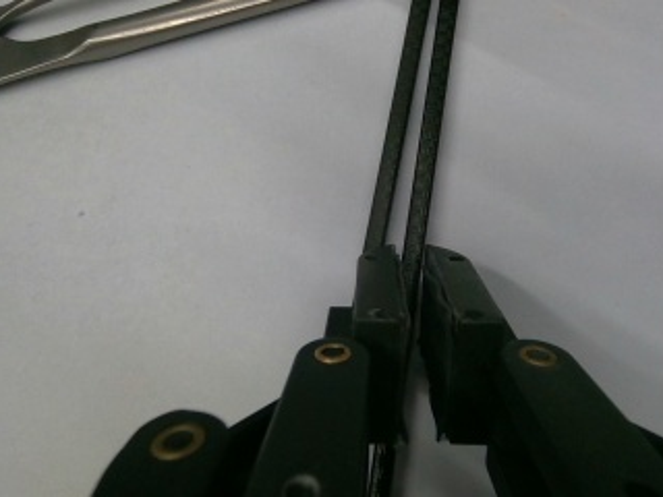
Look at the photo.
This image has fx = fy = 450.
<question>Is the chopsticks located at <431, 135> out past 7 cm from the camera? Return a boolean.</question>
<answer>True</answer>
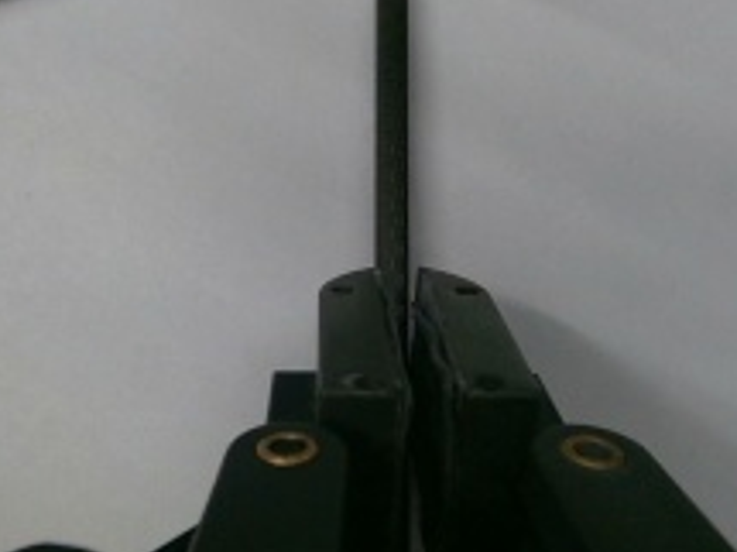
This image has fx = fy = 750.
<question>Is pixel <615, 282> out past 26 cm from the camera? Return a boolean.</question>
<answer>False</answer>
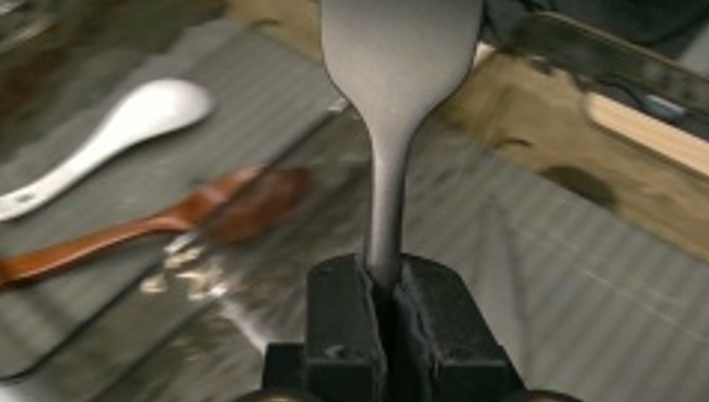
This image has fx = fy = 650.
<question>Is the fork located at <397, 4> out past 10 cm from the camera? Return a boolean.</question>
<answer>False</answer>
